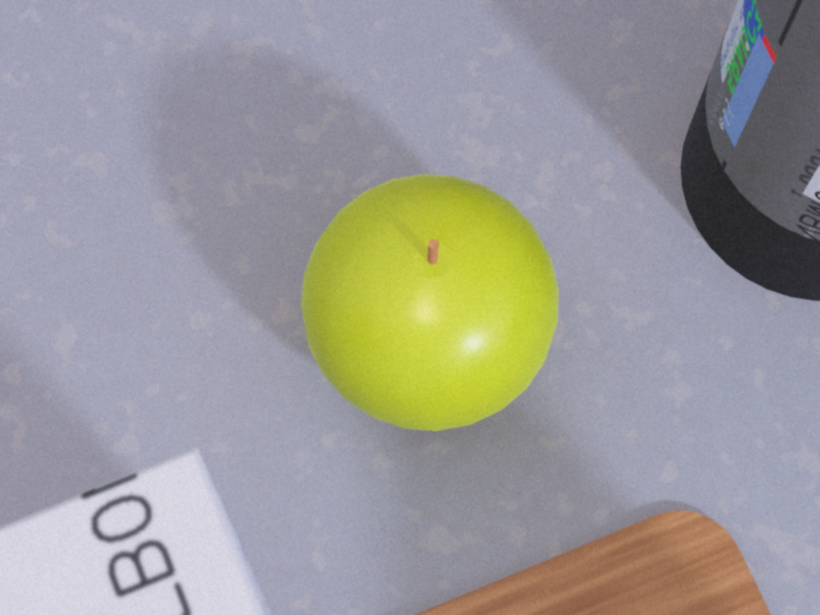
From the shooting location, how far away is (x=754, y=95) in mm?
382

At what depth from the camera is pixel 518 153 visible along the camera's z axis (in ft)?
1.53

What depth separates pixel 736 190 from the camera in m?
0.42

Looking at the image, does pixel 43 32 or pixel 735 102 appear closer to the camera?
pixel 735 102

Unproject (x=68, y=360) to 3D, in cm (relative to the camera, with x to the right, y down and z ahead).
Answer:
(-9.3, 1.5, 44.3)

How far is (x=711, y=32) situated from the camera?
479 millimetres

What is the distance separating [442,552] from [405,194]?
96 mm

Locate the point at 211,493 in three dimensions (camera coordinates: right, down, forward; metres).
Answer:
(-0.026, 0.025, 0.216)

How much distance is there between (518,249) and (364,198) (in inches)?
1.63

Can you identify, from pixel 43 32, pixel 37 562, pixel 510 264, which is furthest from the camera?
pixel 43 32

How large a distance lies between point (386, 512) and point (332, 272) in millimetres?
72

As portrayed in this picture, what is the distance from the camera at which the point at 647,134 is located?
18.40 inches

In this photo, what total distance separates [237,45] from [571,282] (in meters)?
0.12

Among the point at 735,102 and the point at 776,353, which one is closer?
the point at 735,102

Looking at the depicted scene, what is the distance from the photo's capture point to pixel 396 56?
0.47 meters

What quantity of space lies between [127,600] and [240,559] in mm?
15

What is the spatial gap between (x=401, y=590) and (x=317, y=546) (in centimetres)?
2.5

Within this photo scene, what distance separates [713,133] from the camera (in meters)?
0.42

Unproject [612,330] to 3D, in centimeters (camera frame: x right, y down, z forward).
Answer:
(5.6, 0.6, 44.7)

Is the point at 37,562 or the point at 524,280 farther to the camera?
the point at 524,280

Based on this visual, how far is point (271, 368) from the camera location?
443 mm

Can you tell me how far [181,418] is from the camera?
0.44 m

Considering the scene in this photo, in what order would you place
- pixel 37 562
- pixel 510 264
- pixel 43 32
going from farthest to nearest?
pixel 43 32 > pixel 510 264 > pixel 37 562
